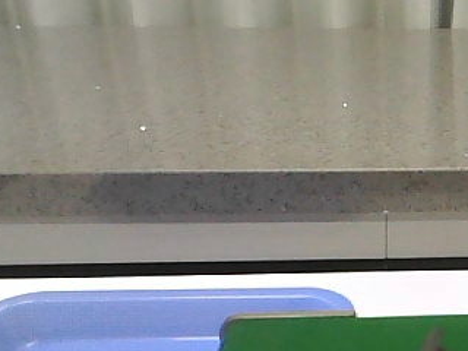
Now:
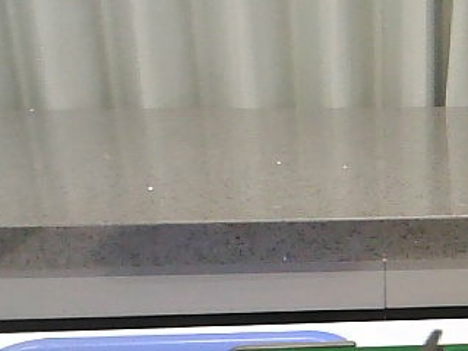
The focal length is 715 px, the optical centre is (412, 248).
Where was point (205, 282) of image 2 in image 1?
[202, 231]
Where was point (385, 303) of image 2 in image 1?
[386, 253]
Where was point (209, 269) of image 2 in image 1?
[206, 218]
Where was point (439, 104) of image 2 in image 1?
[445, 25]
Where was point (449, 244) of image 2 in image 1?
[452, 196]
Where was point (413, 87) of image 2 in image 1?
[417, 6]
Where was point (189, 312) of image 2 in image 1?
[187, 259]
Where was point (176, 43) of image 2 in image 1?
out of view
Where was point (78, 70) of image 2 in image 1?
out of view
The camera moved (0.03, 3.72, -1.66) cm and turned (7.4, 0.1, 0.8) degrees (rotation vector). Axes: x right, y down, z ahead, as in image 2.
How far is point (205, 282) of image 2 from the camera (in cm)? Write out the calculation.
Match in image 1: (202, 231)
Lens distortion: small
Without the rotation = (202, 231) rotated by (-7.4, -0.1, -0.8) degrees = (200, 327)
Parallax in y = 327 - 282 = 45 px
Pixels from centre = 327 - 248 = 79 px
Depth = (focal length * move down - pixels from centre * move ahead) / parallax = (715 * 3.72 - 79 * (-1.66)) / 45 = (2659.8 - (-131.14)) / 45 = 2790.94 / 45 = 62.0 cm
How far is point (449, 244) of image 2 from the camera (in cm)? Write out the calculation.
Match in image 1: (452, 196)
Lens distortion: small
Without the rotation = (452, 196) rotated by (-7.4, -0.1, -0.8) degrees = (451, 288)
Parallax in y = 288 - 244 = 44 px
Pixels from centre = 288 - 248 = 40 px
Depth = (focal length * move down - pixels from centre * move ahead) / parallax = (715 * 3.72 - 40 * (-1.66)) / 44 = (2659.8 - (-66.4)) / 44 = 2726.2 / 44 = 62.0 cm
